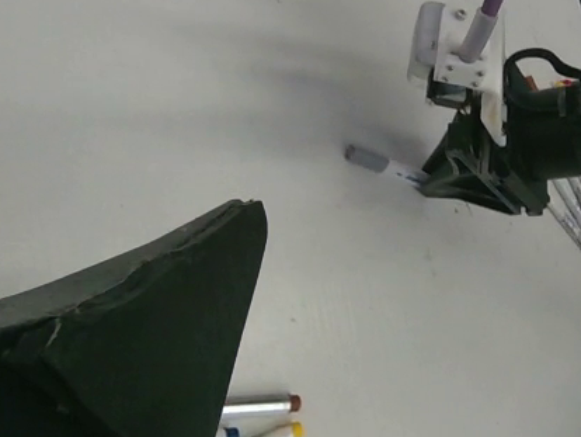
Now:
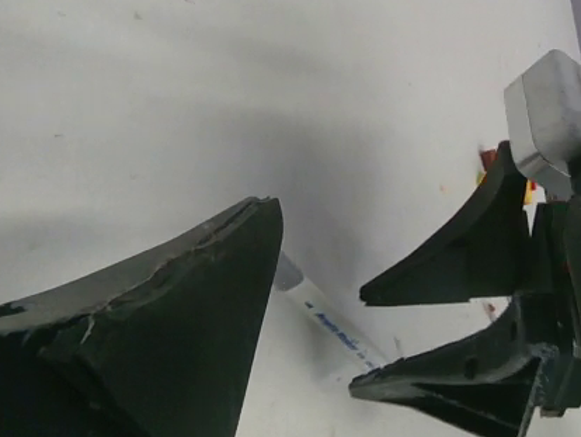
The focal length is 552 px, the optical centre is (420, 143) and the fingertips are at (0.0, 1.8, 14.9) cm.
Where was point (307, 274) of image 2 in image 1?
[393, 158]
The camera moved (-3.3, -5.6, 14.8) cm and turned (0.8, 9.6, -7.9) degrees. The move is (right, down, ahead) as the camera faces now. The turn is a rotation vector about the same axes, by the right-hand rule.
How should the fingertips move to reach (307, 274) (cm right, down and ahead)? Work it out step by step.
In image 1: (393, 158)
Lens distortion: small
Corrected for the turn = (393, 158) rotated by (-0.8, -9.6, 7.9) degrees = (296, 156)
Shift in y = 156 - 274 = -118 px
Pixels from centre = 156 - 143 = 13 px
Depth = (focal length · move down - pixels from centre · move ahead) / shift = (552 · (-5.6) - 13 · 14.8) / (-118) = (-3091.2 - 192.4) / (-118) = -3283.6 / (-118) = 27.8 cm
Right of the camera = (x - centre x) · depth / focal length = (307 - 420) · 27.8 / 552 = -5.7 cm
Down from the camera = (y - centre y) · depth / focal length = (274 - 143) · 27.8 / 552 = 6.6 cm
From the fingertips = (right, down, depth) - fingertips = (-5.7, 6.6, 27.8) - (0.0, 1.8, 14.9) = (-5.7, 4.8, 12.9) cm
Would the fingertips close on that exact spot? no
